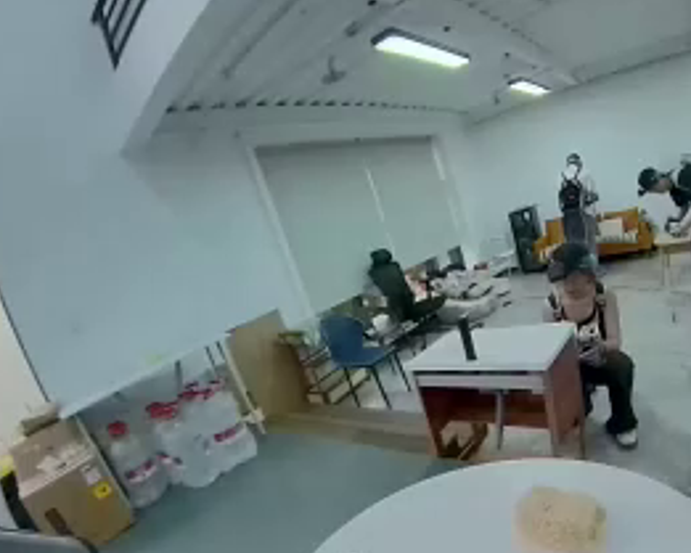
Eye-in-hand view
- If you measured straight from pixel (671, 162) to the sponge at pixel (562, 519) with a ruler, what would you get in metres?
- 5.99 m
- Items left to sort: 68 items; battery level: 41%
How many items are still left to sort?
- There are 68 items left to sort.
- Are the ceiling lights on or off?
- The ceiling lights are on.
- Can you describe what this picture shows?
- A tilted view of a large white-walled room where a few people are busy among tables, chairs and other furniture, with a round white surface holding a pale tan item in the foreground.
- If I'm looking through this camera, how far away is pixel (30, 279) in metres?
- 2.33 m
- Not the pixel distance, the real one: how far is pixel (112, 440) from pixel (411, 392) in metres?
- 2.26 m
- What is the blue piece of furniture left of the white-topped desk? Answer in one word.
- Chair
